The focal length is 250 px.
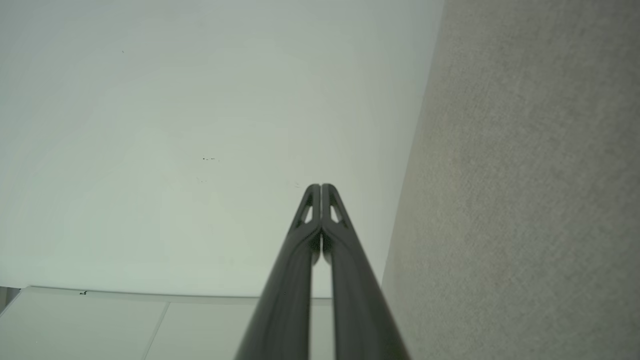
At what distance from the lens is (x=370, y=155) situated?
25.83 inches

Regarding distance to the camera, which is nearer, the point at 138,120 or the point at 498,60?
the point at 498,60

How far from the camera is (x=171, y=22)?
0.505 metres

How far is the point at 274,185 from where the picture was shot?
725 millimetres

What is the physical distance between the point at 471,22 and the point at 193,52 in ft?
1.791

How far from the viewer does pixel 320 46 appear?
0.519m

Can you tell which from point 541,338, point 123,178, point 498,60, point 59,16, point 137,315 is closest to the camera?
point 541,338

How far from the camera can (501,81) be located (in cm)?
17.9

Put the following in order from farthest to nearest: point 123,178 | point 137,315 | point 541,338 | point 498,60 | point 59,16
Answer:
point 137,315 > point 123,178 > point 59,16 > point 498,60 > point 541,338

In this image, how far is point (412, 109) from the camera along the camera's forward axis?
1.910ft

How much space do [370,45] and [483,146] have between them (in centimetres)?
40.5

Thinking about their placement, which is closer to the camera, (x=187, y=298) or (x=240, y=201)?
(x=240, y=201)

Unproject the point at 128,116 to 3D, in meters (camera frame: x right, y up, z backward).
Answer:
(-0.504, 0.161, -0.632)

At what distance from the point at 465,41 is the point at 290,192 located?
0.583 meters

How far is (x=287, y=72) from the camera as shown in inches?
21.66

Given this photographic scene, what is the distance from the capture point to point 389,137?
62.4 cm

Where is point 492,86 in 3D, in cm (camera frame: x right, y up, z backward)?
(13.8, 7.1, -18.8)

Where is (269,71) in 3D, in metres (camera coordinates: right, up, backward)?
(-0.112, 0.241, -0.551)

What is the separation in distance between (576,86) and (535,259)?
106 mm

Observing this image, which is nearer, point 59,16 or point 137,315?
point 59,16

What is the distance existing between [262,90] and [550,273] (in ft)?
1.889

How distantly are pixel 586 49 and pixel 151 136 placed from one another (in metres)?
0.808

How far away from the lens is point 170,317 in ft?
3.042
